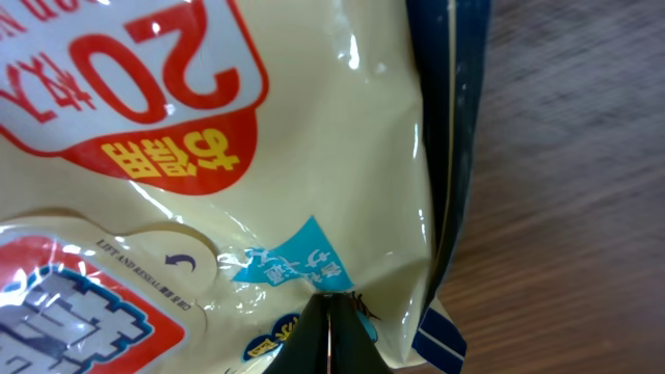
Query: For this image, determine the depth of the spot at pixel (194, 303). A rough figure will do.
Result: The depth is 94 millimeters.
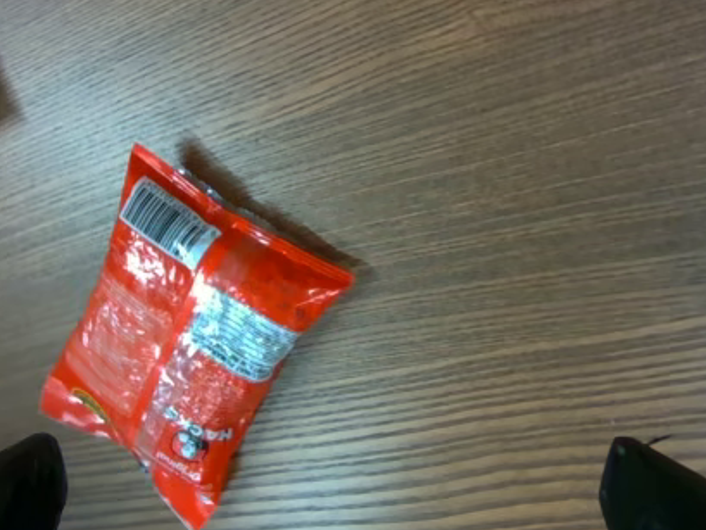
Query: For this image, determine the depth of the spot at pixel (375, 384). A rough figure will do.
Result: The depth is 256 millimeters.
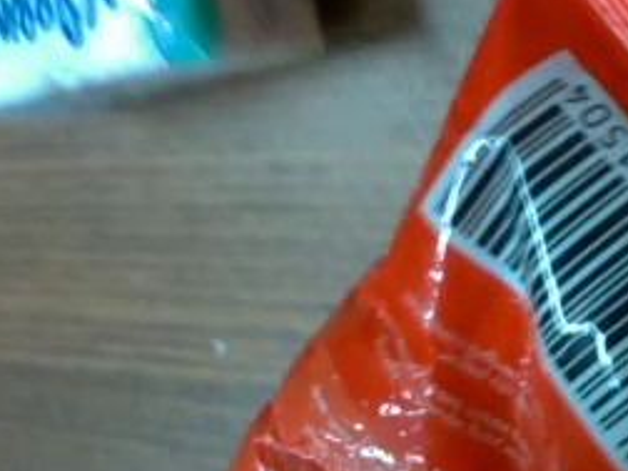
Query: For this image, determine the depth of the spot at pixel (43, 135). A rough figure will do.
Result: The depth is 151 millimeters.
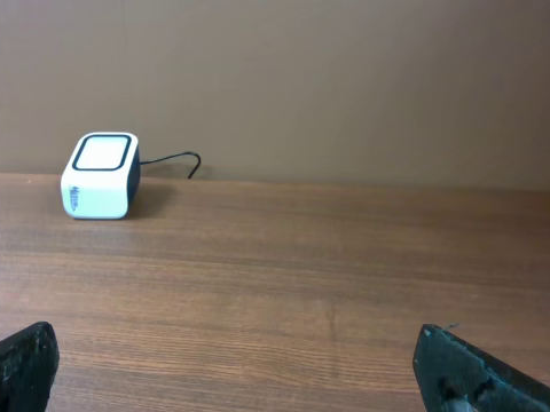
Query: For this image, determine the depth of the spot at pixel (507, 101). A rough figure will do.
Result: The depth is 581 millimeters.
